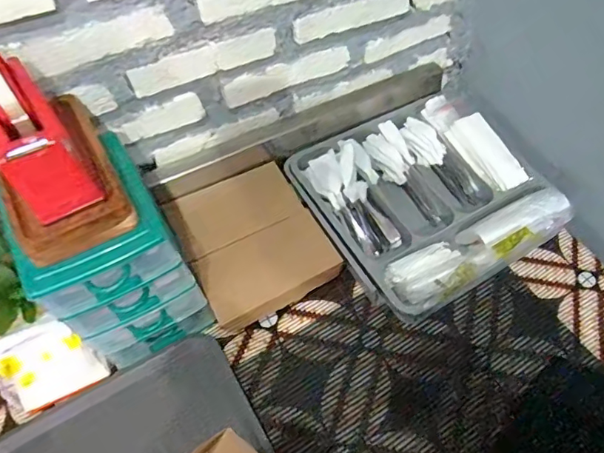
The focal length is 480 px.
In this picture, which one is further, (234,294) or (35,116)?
(234,294)

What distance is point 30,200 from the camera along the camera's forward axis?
1.640 ft

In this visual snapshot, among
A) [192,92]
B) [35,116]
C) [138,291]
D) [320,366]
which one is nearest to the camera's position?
[35,116]

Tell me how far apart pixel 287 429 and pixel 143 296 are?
23.0 cm

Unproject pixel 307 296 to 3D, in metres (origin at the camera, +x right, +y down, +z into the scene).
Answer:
(0.014, 0.101, 0.701)

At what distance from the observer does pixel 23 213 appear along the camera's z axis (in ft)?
1.672

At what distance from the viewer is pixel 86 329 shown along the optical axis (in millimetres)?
597

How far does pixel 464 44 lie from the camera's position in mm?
849

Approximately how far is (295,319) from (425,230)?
0.239 meters

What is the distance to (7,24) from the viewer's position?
565 millimetres

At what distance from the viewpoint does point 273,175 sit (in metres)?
0.788

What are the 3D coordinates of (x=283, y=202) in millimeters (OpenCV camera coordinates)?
(-20, -36, 746)

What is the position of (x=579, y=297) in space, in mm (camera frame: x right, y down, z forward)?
(404, 103, 630)

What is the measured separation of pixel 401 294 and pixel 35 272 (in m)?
0.397

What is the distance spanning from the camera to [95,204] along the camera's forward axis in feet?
1.706

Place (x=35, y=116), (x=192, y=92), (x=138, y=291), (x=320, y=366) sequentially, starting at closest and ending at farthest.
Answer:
(x=35, y=116)
(x=138, y=291)
(x=320, y=366)
(x=192, y=92)

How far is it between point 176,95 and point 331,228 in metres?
0.277

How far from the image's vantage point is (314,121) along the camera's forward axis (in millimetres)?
868

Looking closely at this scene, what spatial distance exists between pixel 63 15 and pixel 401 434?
0.604 meters

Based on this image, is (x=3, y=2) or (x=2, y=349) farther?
(x=2, y=349)

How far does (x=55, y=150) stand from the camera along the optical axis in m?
0.489

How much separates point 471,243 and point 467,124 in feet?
0.715

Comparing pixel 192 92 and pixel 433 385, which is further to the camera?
pixel 192 92
